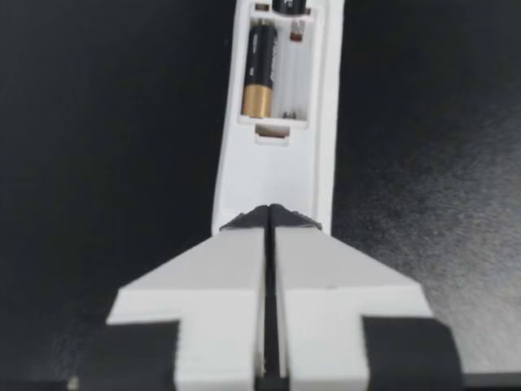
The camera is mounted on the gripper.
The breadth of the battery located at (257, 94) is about 0.012 m.
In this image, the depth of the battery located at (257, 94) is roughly 0.230 m.
